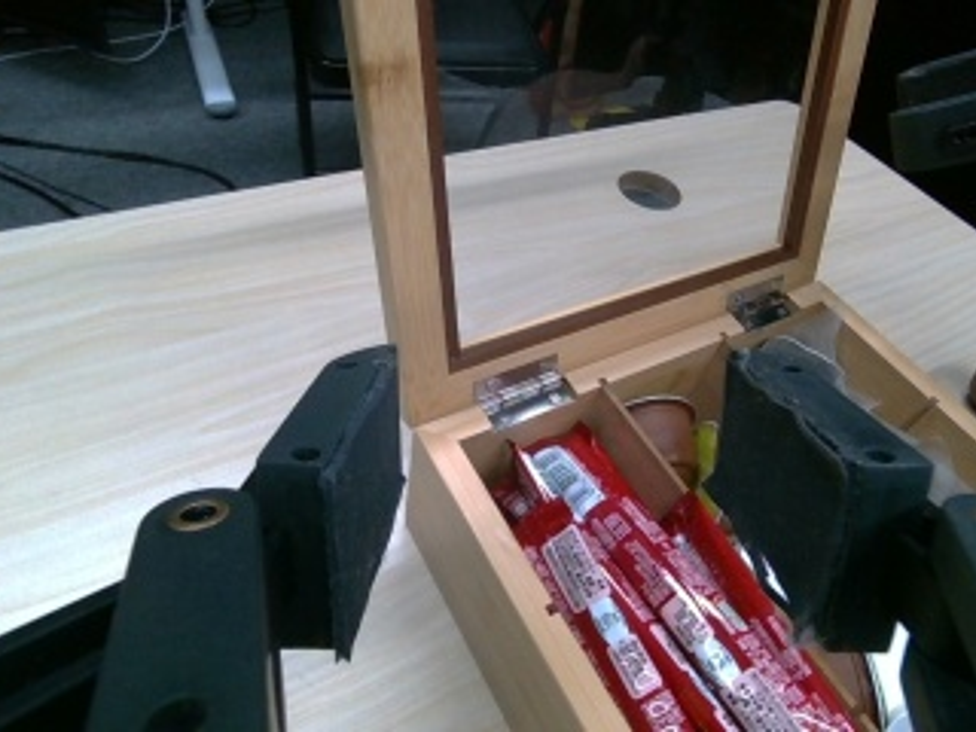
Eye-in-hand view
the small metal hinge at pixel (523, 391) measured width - 19 millimeters
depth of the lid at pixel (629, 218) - 270 millimeters
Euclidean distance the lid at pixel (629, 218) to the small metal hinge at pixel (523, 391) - 84 millimeters
